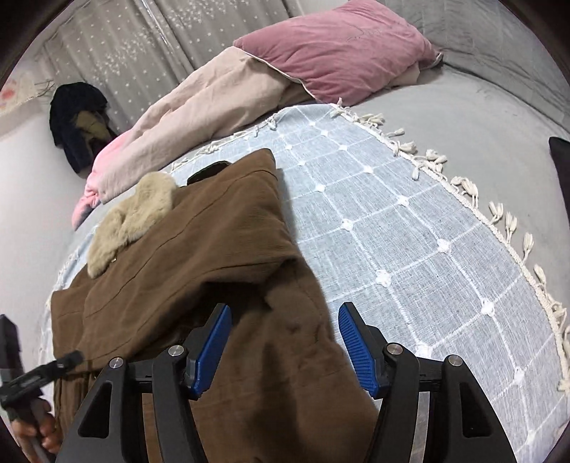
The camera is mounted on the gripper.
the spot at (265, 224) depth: 7 inches
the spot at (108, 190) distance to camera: 25 inches
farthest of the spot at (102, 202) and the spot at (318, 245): The spot at (102, 202)
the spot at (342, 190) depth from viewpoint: 10 inches
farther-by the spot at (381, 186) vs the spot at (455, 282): 4 inches
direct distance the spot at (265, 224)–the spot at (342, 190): 5 inches
